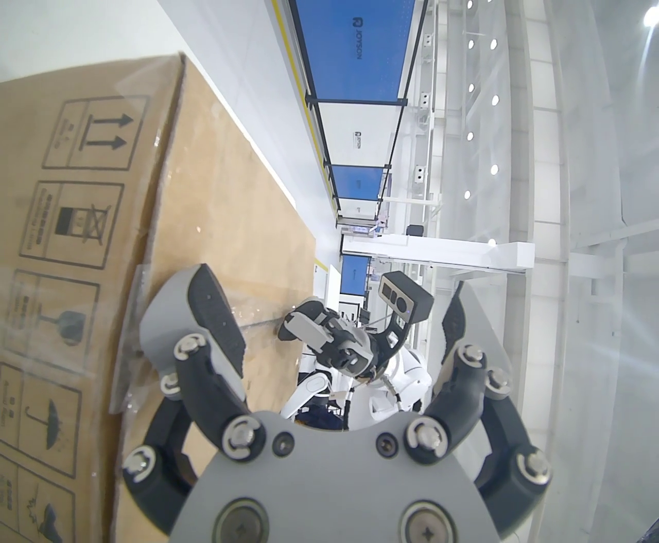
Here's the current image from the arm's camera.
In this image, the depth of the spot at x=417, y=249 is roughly 538.4cm.
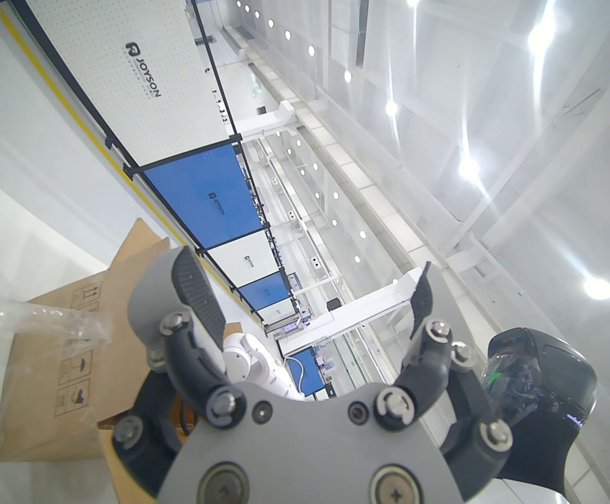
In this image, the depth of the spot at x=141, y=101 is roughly 180.0cm.
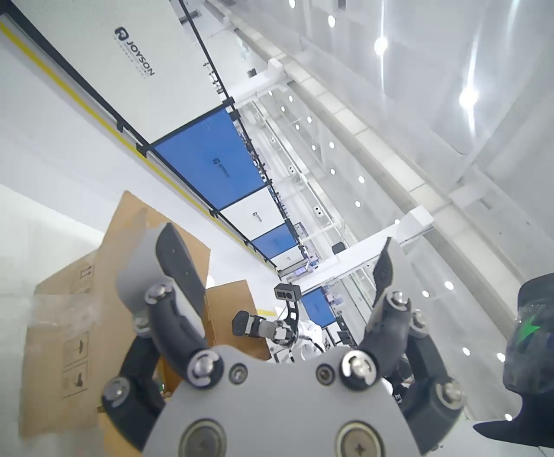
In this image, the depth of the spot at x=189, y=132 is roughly 229.4cm.
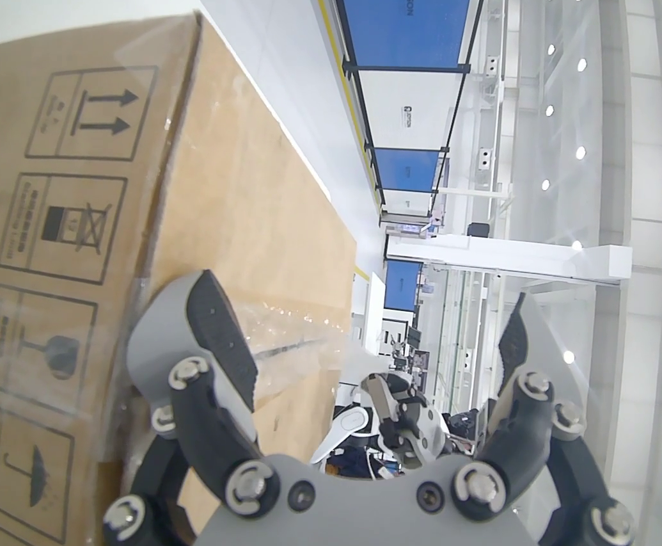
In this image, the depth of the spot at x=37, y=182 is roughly 10.6cm.
